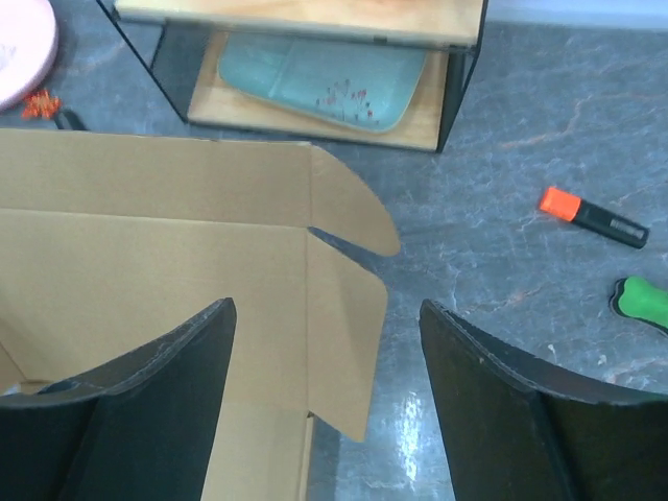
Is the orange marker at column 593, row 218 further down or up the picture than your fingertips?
up

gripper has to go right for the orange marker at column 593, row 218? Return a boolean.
true

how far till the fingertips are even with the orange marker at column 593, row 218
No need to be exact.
8 inches

